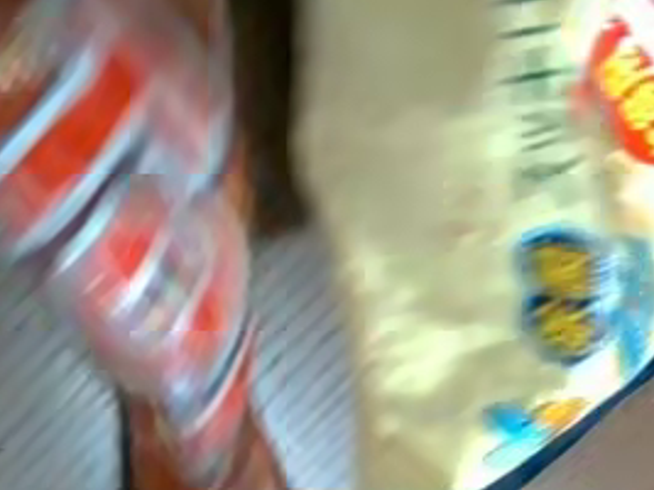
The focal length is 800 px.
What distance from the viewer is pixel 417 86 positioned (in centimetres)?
9.7

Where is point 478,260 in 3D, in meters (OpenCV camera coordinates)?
(0.019, 0.002, 0.103)

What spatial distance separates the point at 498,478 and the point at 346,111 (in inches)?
2.51

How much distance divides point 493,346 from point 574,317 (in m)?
0.012

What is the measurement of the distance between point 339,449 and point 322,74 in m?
0.113

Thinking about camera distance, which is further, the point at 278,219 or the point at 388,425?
the point at 278,219

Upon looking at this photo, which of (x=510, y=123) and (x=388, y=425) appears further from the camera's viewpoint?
(x=388, y=425)

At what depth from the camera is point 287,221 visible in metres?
0.162

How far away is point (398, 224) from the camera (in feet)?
0.355

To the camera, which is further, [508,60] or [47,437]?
[47,437]

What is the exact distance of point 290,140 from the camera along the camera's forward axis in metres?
0.155

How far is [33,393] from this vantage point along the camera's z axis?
0.153 meters

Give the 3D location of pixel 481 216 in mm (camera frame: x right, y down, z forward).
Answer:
(19, -3, 101)

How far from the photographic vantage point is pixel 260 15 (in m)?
0.143

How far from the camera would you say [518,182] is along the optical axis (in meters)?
0.096

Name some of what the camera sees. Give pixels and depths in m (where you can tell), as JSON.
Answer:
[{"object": "red-orange snack packet", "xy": [155, 302]}, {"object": "yellow snack bag", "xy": [579, 180], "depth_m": 0.095}]

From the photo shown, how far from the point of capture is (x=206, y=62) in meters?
0.124
